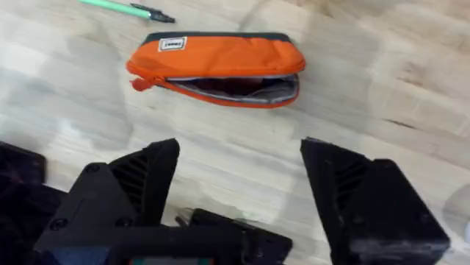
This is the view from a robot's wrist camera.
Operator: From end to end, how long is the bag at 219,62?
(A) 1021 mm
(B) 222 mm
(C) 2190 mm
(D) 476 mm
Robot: B
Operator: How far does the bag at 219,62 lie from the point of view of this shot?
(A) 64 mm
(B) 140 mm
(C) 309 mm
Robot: C
